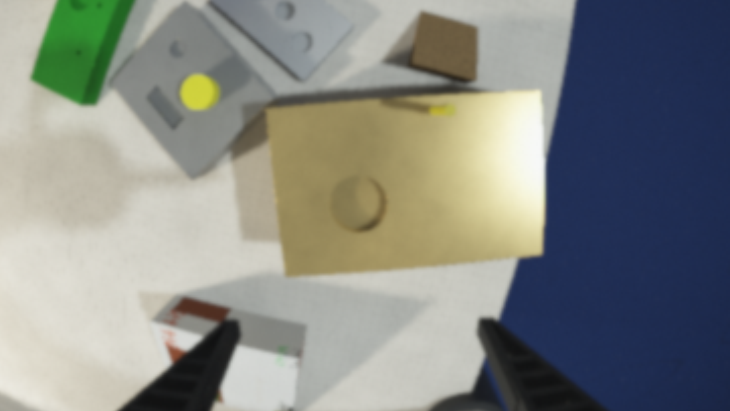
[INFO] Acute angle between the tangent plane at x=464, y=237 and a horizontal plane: 0 degrees
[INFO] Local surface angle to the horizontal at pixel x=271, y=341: 89 degrees
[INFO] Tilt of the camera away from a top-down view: 12 degrees
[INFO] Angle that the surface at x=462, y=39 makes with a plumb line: 54 degrees
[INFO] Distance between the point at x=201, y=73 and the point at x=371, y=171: 15 cm
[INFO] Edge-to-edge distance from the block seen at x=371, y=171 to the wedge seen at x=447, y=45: 1 cm
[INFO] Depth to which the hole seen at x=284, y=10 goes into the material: 1 cm
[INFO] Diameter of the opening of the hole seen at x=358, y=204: 4 cm
